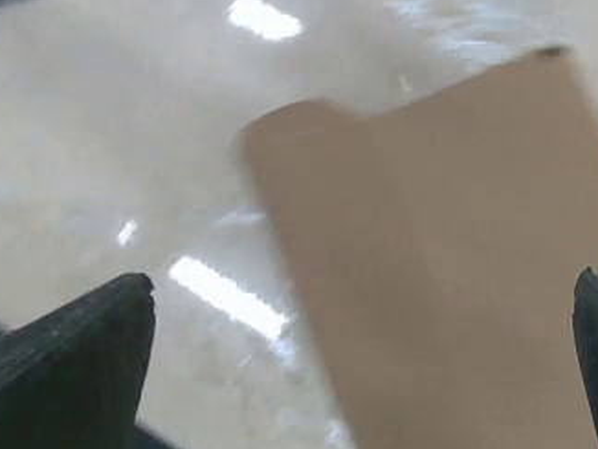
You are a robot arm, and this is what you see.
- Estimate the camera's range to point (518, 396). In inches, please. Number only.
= 10.3
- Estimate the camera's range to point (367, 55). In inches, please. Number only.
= 14.2
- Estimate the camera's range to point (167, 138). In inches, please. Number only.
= 15.3
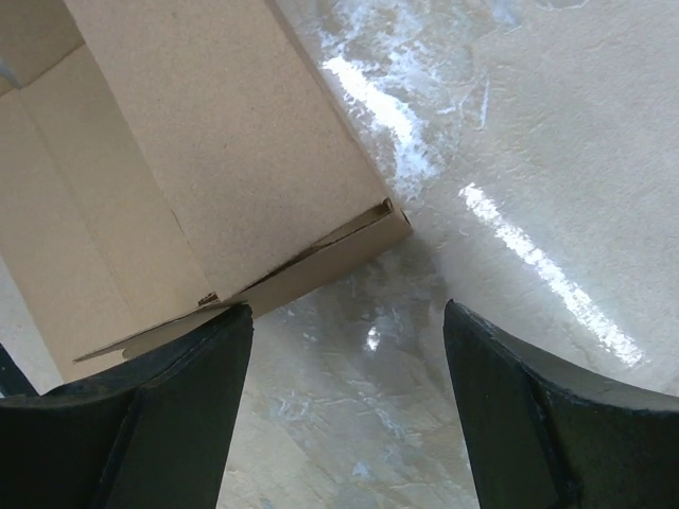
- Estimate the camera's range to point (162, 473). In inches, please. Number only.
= 3.2
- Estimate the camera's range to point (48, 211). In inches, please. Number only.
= 8.5
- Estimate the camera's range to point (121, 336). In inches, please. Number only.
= 8.2
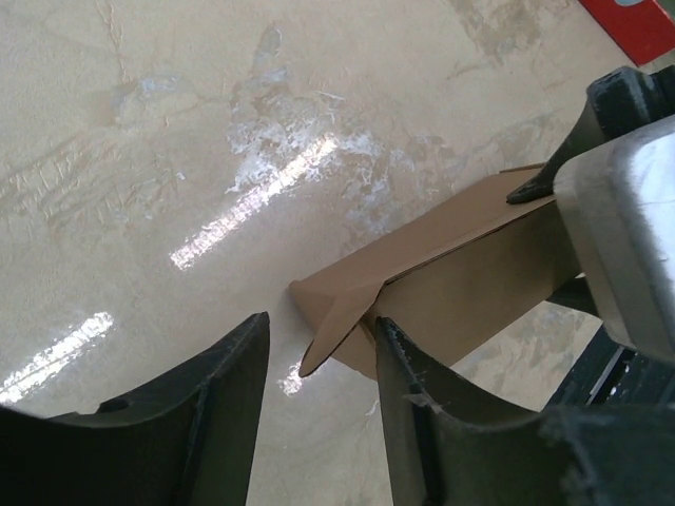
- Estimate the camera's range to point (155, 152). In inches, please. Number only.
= 9.4
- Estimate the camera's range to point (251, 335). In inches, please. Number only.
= 4.7
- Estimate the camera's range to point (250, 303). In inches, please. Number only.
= 9.8
